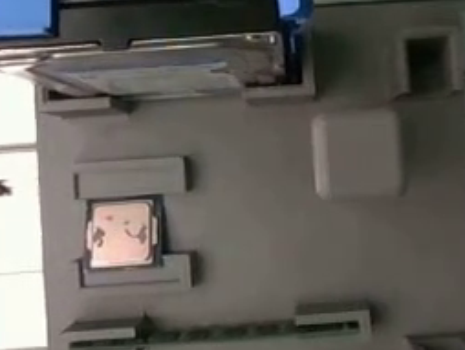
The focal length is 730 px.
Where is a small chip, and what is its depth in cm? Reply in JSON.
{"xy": [121, 229], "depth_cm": 35.3}
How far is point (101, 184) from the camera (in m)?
0.355
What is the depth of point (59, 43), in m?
0.220
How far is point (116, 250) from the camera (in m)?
0.351
